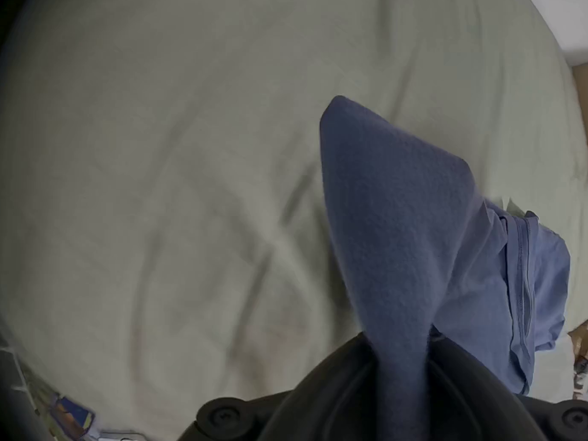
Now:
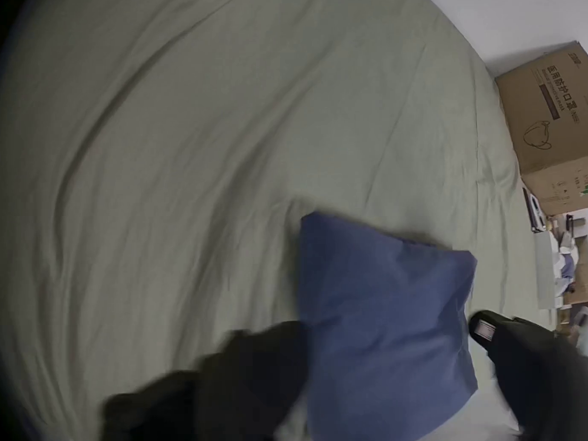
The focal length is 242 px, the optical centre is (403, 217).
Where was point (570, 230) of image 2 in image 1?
out of view
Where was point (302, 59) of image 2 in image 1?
[488, 80]
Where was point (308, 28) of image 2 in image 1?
[482, 47]
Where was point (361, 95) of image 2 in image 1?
[519, 112]
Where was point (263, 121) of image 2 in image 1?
[484, 139]
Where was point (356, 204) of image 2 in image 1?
[524, 201]
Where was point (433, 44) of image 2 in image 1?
[537, 47]
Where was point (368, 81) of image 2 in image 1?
[519, 98]
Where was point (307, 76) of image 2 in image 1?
[494, 97]
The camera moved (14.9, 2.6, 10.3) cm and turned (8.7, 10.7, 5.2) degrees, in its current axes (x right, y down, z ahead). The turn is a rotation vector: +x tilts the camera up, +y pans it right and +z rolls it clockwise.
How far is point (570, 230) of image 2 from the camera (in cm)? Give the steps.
Same point in image 1: out of view, so can't triangulate
Depth ~ 145.3 cm
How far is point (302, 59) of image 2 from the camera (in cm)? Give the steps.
Same point in image 1: (488, 80)
Lens distortion: too large to triangulate
Depth ~ 20.7 cm
